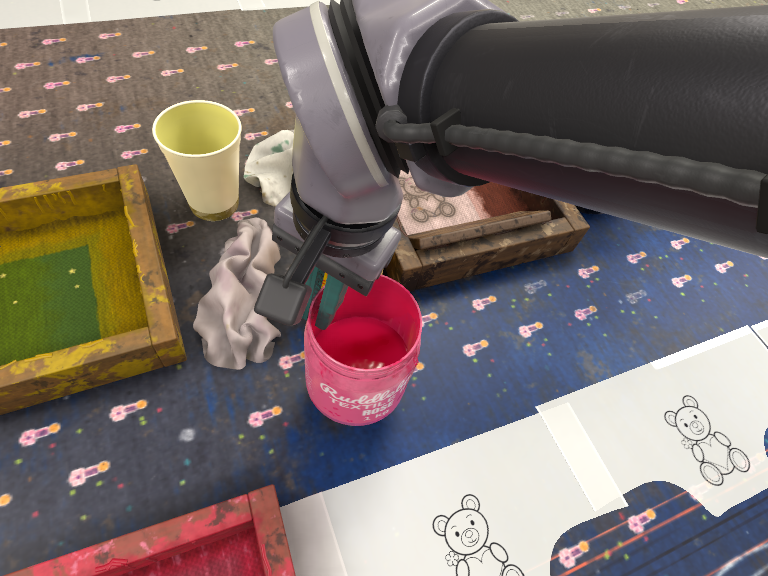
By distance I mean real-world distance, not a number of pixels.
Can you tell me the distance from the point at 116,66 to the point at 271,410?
0.645 meters

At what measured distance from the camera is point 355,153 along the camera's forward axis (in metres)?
0.222

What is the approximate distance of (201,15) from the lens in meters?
0.920

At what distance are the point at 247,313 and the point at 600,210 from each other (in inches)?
19.46

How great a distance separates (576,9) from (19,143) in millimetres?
1114

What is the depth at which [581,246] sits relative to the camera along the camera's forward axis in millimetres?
723

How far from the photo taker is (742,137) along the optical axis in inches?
3.83

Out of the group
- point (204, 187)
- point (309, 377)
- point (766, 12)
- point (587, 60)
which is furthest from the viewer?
point (204, 187)

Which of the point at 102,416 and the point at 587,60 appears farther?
the point at 102,416

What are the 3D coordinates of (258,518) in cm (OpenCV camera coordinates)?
(-10.9, 20.1, 43.4)

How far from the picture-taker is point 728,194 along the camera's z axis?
0.316 ft

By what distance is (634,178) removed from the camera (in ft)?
0.371

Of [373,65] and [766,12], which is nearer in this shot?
[766,12]

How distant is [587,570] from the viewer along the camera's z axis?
1.600 ft

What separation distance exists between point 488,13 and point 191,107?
517mm

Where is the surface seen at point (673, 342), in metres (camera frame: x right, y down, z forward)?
(0.377, 0.071, 0.651)

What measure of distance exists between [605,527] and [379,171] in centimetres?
46.9

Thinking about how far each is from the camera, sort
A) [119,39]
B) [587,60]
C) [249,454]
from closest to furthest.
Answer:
[587,60]
[249,454]
[119,39]

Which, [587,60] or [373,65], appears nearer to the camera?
[587,60]

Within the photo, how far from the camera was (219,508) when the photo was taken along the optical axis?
1.428 feet

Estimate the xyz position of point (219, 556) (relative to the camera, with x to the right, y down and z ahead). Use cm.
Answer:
(-14.9, 24.3, 45.1)

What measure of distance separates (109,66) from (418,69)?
834 mm

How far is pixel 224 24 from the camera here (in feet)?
2.998
